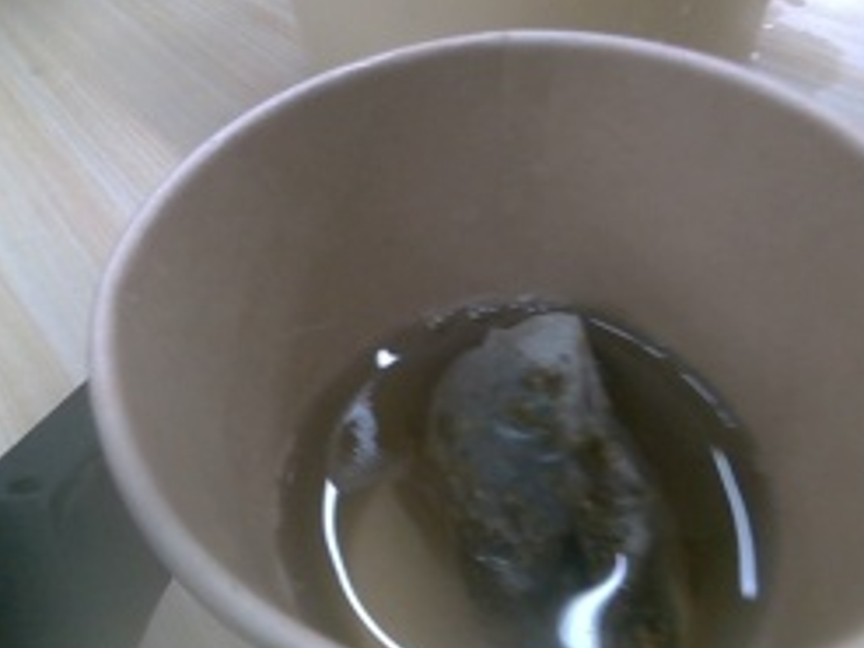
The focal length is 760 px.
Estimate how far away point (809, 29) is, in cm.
23.3
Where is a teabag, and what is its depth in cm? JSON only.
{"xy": [561, 520], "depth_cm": 8.3}
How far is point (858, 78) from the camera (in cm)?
21.5
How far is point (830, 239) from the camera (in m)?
0.08
